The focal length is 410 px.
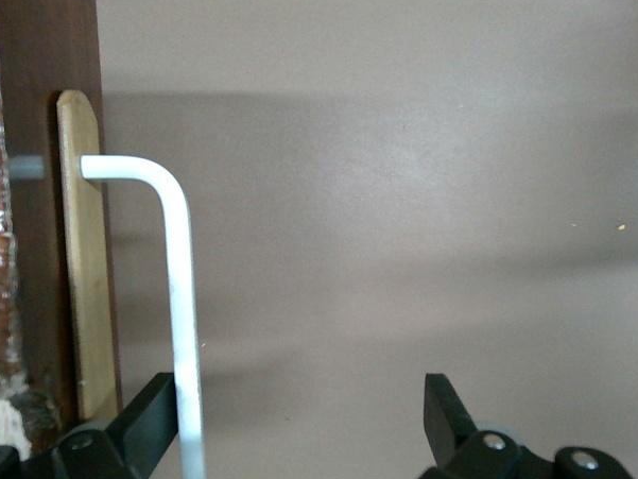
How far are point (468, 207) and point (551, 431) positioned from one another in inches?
7.58

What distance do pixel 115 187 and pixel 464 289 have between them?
0.258 m

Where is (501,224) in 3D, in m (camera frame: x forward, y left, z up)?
(0.313, -0.141, 0.011)

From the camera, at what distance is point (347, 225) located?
29.7 centimetres

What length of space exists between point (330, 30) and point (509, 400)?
31.0 centimetres

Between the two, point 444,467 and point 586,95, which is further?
point 586,95

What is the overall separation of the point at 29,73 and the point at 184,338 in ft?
0.292

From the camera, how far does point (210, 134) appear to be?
0.931ft

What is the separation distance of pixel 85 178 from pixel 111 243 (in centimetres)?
15.0

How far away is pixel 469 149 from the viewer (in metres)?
0.310

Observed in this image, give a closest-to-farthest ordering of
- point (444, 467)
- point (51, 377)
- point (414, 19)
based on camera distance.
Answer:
point (444, 467) < point (51, 377) < point (414, 19)

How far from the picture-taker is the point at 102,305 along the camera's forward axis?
0.487ft

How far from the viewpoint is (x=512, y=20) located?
0.314 metres

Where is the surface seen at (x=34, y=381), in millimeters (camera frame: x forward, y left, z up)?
(114, 79, -39)

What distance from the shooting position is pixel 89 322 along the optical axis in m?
0.140

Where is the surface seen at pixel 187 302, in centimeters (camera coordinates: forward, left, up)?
(13.1, 4.2, -2.0)

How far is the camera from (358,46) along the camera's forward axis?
0.977ft

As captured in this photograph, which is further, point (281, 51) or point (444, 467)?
point (281, 51)

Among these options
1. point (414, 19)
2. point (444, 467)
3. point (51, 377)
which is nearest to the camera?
point (444, 467)

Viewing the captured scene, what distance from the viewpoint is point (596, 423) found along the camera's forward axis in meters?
0.324

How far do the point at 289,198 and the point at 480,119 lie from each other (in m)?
0.158

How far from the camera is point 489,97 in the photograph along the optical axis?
12.29 inches

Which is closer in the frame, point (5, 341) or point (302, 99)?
point (5, 341)
